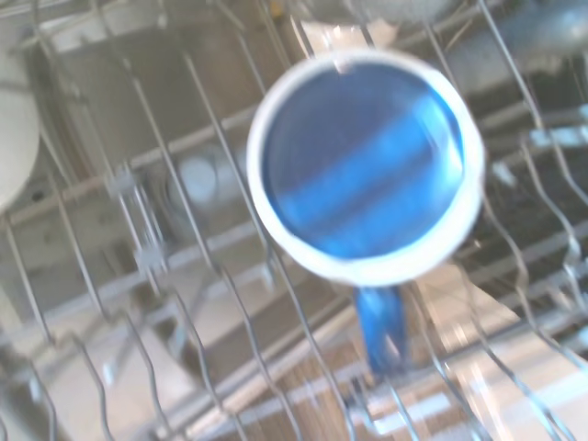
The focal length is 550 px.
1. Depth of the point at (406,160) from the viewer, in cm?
20 cm
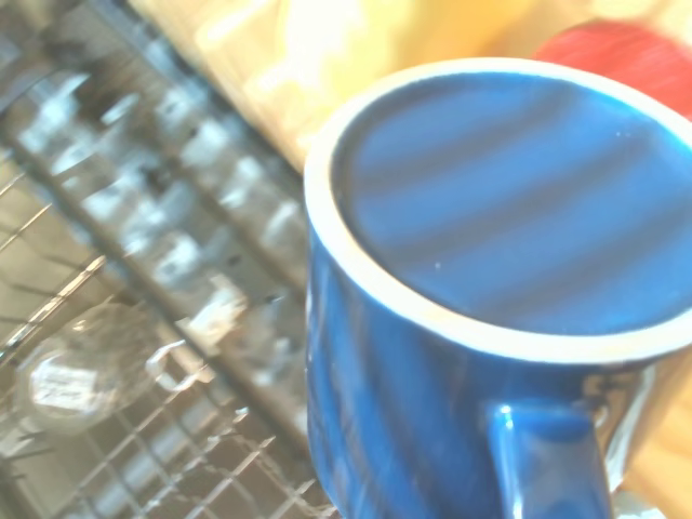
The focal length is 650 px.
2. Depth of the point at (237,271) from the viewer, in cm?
36 cm
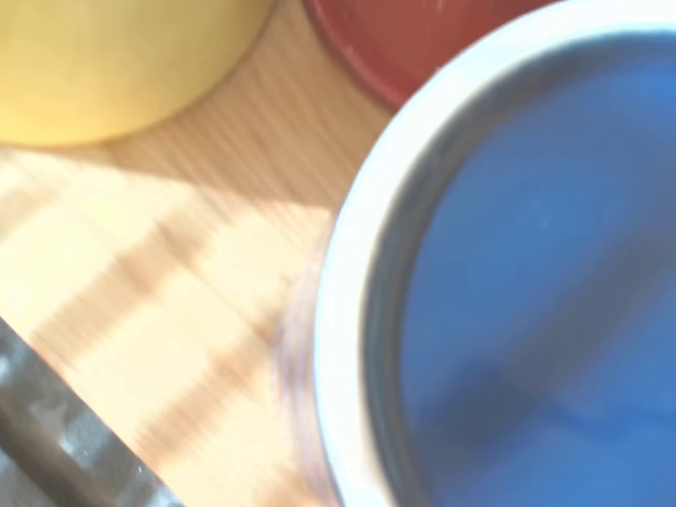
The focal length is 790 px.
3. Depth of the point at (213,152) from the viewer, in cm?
17 cm
